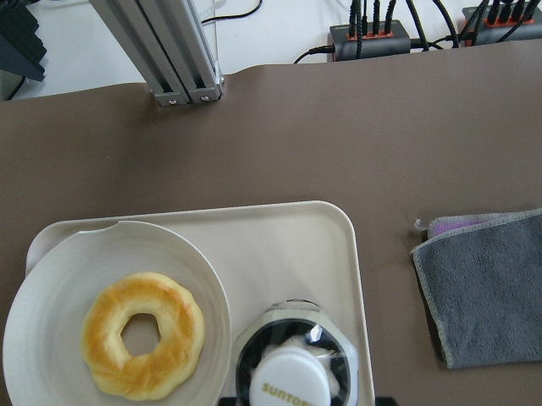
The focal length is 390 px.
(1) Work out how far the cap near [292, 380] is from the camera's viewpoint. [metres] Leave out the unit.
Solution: 0.174
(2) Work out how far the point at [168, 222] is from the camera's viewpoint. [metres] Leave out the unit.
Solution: 0.375
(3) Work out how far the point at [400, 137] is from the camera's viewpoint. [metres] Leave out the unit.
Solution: 0.381
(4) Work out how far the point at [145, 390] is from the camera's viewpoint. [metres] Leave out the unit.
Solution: 0.316
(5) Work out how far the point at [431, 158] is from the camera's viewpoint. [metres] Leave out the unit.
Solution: 0.374
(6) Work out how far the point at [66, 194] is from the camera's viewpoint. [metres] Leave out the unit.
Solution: 0.390
